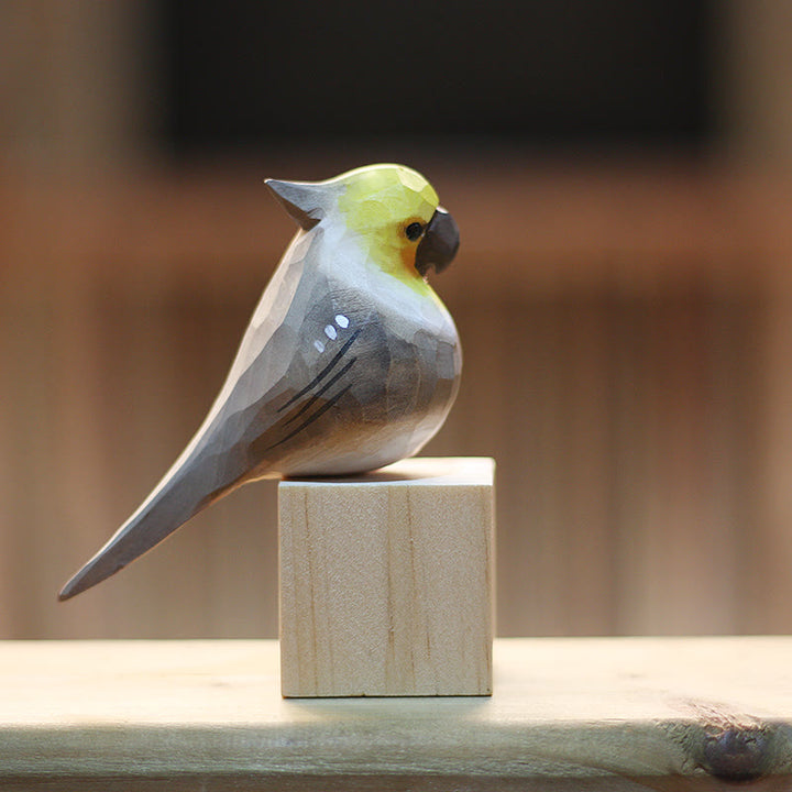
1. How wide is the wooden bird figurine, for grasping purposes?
4.0 centimetres.
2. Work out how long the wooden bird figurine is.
10.2 centimetres.
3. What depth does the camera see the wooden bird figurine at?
29.5 centimetres.
